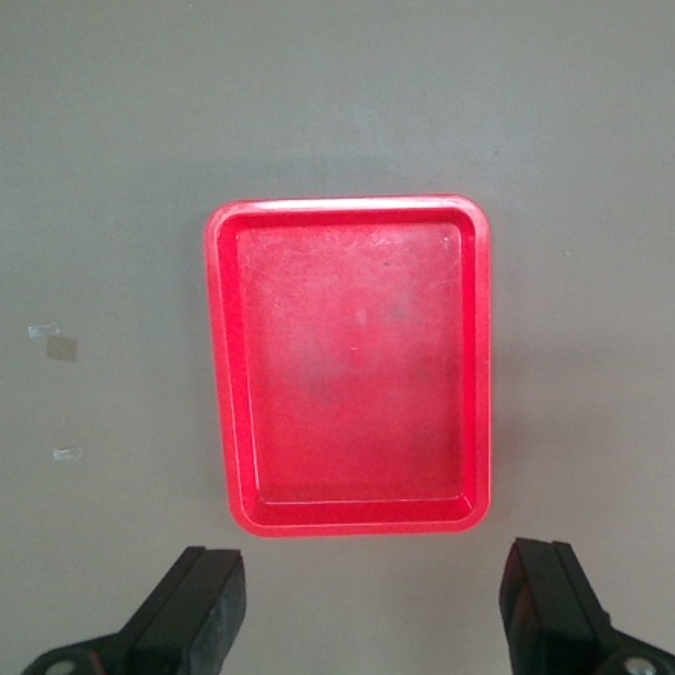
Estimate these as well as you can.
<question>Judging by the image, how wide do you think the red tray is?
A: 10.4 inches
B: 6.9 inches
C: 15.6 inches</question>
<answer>A</answer>
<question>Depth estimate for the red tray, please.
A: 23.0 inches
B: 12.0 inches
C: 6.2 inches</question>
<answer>A</answer>
